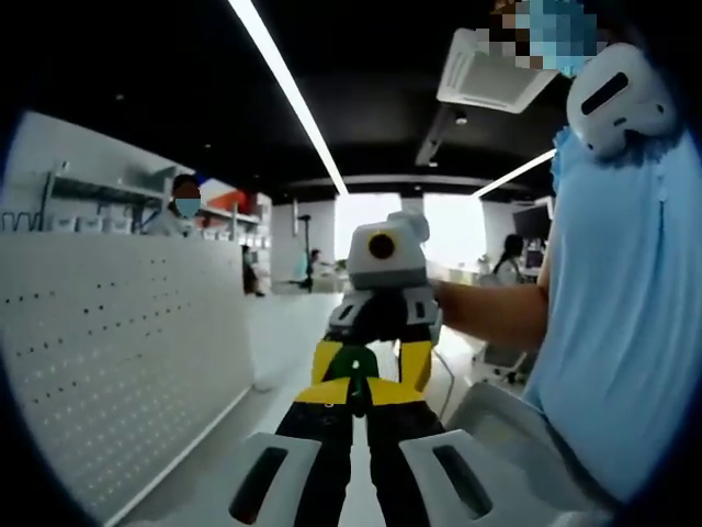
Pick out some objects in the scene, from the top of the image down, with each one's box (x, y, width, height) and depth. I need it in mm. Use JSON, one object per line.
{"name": "black monitor", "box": [513, 205, 38, 35], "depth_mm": 1968}
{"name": "metal shelf", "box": [199, 206, 61, 18], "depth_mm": 2852}
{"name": "black monitor", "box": [524, 249, 20, 20], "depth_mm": 2007}

